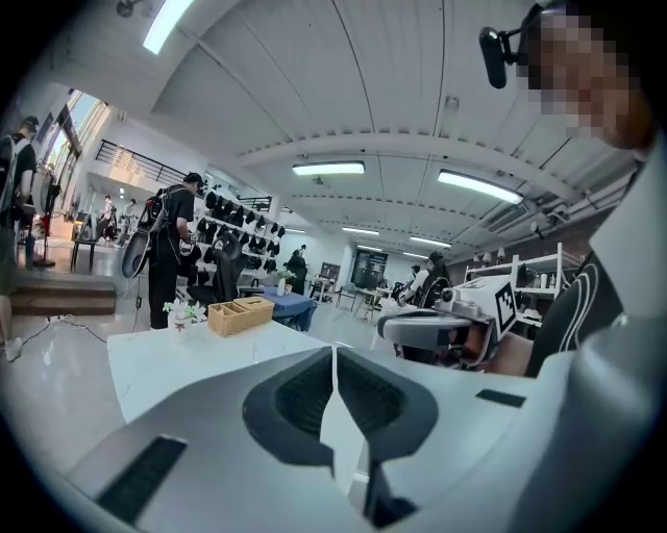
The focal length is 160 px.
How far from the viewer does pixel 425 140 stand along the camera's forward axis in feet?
4.715

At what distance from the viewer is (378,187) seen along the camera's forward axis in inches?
118.96

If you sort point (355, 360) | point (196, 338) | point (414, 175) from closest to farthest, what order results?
1. point (355, 360)
2. point (196, 338)
3. point (414, 175)

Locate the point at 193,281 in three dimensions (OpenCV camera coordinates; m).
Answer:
(-2.182, 0.206, 1.989)

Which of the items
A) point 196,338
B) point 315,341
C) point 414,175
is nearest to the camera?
point 196,338

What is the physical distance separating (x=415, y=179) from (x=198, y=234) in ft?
12.358

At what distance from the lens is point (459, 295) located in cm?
17.7

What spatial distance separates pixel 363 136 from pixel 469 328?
244.0 centimetres

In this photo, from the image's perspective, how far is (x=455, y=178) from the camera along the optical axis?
59.12 inches

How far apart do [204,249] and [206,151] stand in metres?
1.948

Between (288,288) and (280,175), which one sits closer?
(288,288)

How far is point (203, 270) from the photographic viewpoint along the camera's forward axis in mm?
2138

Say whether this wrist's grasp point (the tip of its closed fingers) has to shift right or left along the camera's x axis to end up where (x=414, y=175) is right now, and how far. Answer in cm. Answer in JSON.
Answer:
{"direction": "right", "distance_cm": 140.9}

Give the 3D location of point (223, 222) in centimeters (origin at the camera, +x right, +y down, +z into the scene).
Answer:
(-188.4, -80.7, 234.9)

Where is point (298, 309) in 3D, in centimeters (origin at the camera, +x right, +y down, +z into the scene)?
(-35.8, 44.2, 162.6)

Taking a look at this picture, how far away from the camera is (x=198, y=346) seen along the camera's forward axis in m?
0.390

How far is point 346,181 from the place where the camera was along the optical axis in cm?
307.0

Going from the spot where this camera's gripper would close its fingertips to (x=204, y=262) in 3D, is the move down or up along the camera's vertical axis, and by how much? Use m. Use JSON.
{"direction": "up", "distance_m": 0.147}

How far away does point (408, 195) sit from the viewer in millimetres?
2974

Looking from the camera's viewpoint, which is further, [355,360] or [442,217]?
[442,217]

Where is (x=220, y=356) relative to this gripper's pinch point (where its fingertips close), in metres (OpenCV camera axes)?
(-0.357, 0.223, 0.281)

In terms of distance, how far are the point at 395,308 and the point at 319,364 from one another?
2.122 metres

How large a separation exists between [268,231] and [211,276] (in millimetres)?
1730

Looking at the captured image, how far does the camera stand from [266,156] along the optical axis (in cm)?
239.1

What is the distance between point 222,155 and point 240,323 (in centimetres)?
364.5

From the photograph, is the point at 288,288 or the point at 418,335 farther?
the point at 288,288

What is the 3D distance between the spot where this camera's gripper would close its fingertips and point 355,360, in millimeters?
24
